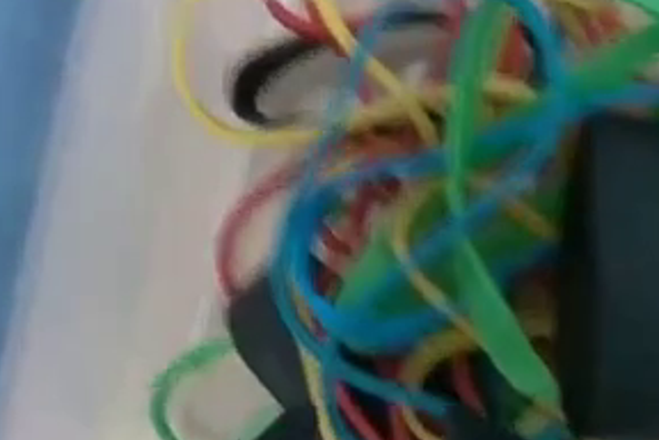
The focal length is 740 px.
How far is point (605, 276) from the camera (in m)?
0.092
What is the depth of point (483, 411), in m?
0.110
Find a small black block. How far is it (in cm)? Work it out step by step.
Location: (646, 269)
Edge pixels: (646, 124), (646, 436)
Span in the image = 436 - 124 = 312 px
Real span ~ 4.1 cm
Depth = focal length * real span / span in the image = 740 * 4.1 / 312 = 9.7 cm
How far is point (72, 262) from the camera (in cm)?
16.4
